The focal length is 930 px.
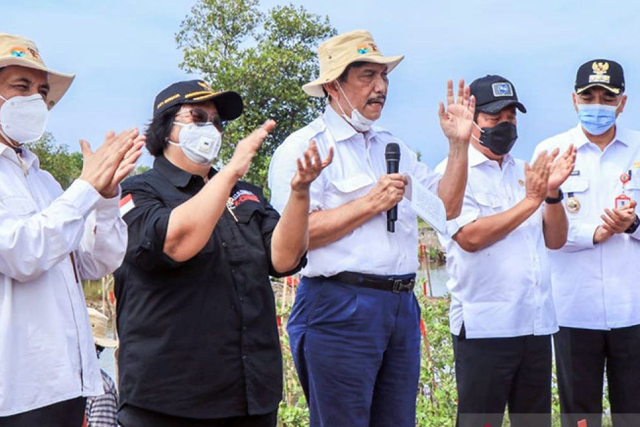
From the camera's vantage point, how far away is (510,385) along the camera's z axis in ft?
13.1

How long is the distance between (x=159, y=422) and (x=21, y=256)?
0.76 m

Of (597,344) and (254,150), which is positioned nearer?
(254,150)

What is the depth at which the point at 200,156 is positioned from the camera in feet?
10.7

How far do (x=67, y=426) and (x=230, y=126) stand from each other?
22.6 meters

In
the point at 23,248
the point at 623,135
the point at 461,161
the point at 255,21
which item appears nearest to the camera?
the point at 23,248

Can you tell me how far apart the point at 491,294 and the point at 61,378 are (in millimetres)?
1958

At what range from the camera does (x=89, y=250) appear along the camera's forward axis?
2.95 m

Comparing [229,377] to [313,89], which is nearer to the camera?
[229,377]

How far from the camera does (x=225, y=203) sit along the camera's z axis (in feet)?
9.90

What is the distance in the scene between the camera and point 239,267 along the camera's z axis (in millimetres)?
3138

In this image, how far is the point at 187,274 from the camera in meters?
3.08

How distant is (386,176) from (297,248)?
50 centimetres

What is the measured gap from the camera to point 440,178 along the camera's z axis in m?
4.00

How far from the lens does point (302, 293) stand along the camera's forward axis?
358cm

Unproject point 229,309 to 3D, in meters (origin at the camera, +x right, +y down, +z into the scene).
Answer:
(-0.30, 0.32, 3.08)

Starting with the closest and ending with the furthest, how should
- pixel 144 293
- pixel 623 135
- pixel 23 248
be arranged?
pixel 23 248 < pixel 144 293 < pixel 623 135

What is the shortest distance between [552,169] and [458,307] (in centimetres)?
75

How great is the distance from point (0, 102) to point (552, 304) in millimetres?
2436

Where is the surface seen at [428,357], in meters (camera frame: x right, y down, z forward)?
(0.68, 0.90, 5.82)

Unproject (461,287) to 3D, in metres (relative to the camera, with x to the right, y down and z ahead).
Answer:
(0.62, 0.32, 4.07)

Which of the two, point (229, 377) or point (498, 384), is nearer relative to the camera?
point (229, 377)

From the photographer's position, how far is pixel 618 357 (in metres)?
4.27
